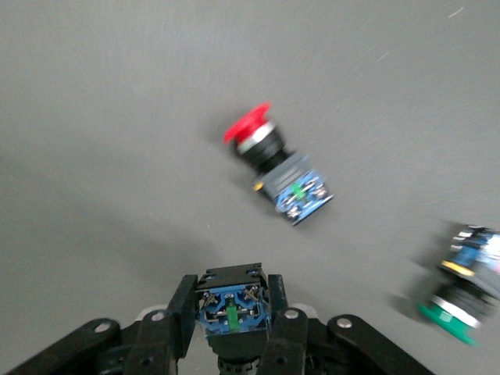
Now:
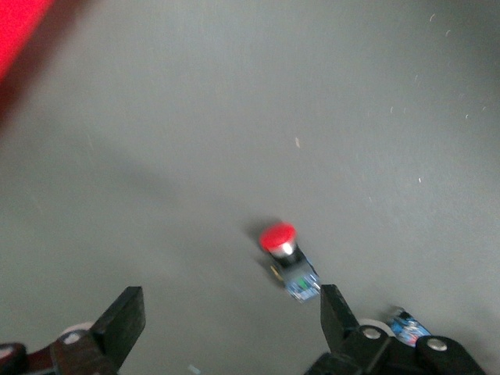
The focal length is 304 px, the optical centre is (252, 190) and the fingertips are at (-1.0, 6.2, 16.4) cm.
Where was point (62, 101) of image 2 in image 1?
out of view
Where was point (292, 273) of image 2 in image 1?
[279, 178]
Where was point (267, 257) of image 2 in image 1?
[244, 170]
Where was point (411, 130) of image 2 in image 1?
out of view
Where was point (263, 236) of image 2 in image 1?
[229, 132]
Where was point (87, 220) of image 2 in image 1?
out of view
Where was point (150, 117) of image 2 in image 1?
out of view
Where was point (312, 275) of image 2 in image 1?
[310, 175]
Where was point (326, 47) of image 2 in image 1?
out of view
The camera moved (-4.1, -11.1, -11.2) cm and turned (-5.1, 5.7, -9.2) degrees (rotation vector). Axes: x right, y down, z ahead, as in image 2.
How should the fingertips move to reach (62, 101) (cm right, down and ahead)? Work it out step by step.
In image 1: out of view, so can't triangulate
Depth ≈ 29.1 cm
Right of the camera ≈ -18.4 cm
Down from the camera ≈ -8.7 cm
From the fingertips = (right, down, depth) - fingertips = (-18.4, -8.7, 29.1) - (-1.0, 6.2, 16.4) = (-17.4, -14.9, 12.7) cm
If I closed now, would that point be between the fingertips? no
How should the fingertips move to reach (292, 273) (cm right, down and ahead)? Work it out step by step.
In image 1: (279, 178)
Lens distortion: small
With the camera's turn undone = (279, 178) rotated by (5.1, -5.7, 9.2) degrees = (253, 153)
Disparity in y = 153 - 273 = -120 px
Pixels from centre = 153 - 190 = -37 px
Depth = (focal length · move down - pixels from centre · move ahead) / disparity = (304 · (-11.1) - (-37) · (-11.2)) / (-120) = (-3374.4 - 414.4) / (-120) = -3788.8 / (-120) = 31.6 cm
Right of the camera = (x - centre x) · depth / focal length = (292 - 252) · 31.6 / 304 = 4.2 cm
Down from the camera = (y - centre y) · depth / focal length = (273 - 190) · 31.6 / 304 = 8.6 cm
From the fingertips = (right, down, depth) - fingertips = (4.2, 8.6, 31.6) - (-1.0, 6.2, 16.4) = (5.2, 2.4, 15.2) cm
If I closed now, would that point be between the fingertips? no
